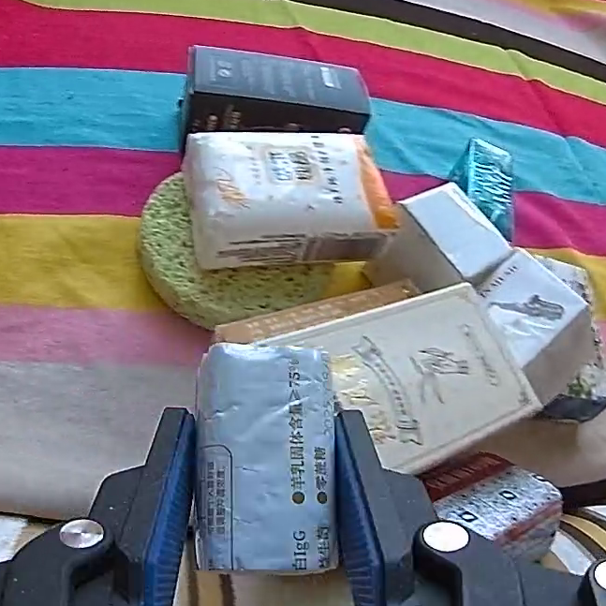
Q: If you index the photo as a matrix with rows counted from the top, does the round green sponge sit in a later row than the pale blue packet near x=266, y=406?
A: No.
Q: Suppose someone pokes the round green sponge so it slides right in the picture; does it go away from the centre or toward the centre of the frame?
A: Toward the centre.
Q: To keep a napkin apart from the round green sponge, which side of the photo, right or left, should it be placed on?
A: Right.
